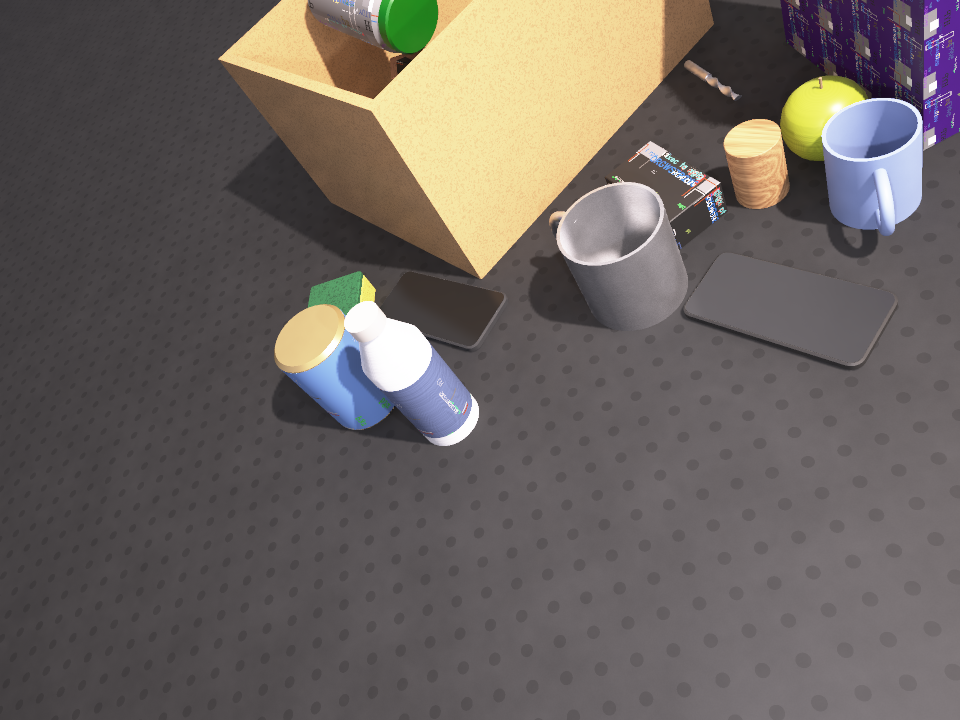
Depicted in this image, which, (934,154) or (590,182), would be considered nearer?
(934,154)

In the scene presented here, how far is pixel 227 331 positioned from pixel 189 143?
494mm

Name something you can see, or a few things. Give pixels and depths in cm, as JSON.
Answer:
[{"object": "phone", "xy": [445, 309], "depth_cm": 78.0}, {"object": "mug", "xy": [612, 235], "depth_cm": 70.4}]

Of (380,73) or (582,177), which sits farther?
(380,73)

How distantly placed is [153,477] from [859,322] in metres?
0.701

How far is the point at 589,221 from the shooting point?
68.4 cm

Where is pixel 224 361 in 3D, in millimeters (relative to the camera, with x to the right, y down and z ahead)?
(-295, 2, 899)

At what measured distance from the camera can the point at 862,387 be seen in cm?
56.3

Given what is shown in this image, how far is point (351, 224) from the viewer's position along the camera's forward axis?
0.947m

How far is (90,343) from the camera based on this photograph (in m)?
1.045

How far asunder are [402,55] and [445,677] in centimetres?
62.2

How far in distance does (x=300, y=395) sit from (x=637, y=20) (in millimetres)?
517

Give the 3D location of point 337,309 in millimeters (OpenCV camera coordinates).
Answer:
(-127, -45, 691)

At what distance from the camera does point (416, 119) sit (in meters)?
0.667

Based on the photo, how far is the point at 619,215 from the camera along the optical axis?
2.252ft

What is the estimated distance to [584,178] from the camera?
81.6 cm

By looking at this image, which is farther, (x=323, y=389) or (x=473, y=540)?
(x=323, y=389)

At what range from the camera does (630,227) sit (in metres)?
0.697
